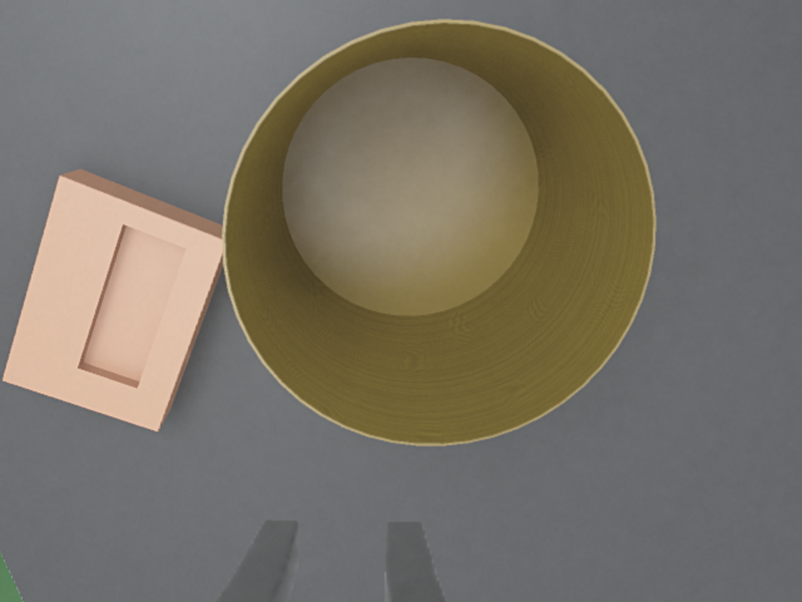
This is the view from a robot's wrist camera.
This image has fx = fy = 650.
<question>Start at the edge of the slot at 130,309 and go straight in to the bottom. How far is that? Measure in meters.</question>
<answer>0.010 metres</answer>
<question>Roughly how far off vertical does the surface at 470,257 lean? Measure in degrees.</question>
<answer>90 deg</answer>
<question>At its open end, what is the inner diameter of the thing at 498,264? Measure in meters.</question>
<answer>0.189 metres</answer>
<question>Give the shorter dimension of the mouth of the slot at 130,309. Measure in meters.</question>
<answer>0.041 metres</answer>
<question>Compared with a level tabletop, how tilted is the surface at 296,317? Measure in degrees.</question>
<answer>88 deg</answer>
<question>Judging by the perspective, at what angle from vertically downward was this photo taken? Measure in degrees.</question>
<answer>19 deg</answer>
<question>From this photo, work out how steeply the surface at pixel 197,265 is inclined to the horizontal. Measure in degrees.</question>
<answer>0 deg</answer>
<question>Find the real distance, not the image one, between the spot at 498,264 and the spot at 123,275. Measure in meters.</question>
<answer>0.254 metres</answer>
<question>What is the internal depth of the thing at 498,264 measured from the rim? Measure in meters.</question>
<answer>0.164 metres</answer>
